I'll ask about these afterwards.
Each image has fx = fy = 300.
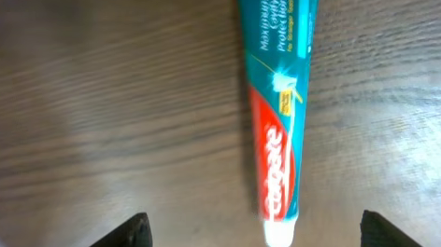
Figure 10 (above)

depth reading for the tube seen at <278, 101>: 125 millimeters
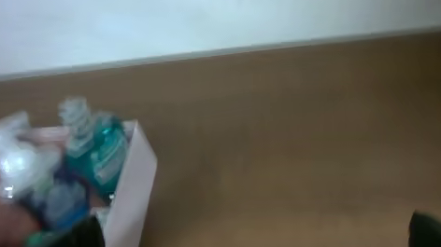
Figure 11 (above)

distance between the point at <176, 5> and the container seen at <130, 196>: 389 millimeters
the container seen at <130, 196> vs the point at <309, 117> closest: the container seen at <130, 196>
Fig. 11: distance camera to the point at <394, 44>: 605 millimeters
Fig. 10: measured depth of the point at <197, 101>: 150 millimeters
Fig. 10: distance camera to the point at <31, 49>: 151 millimeters
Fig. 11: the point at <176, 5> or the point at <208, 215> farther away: the point at <176, 5>
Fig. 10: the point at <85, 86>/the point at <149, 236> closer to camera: the point at <149, 236>
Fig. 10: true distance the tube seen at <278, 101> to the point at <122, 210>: 129 millimeters
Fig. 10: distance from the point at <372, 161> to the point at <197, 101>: 95 millimeters
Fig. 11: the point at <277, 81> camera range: 584 millimeters
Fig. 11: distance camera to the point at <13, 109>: 657 millimeters
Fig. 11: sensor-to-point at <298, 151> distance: 465 millimeters
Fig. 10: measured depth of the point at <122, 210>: 197 millimeters
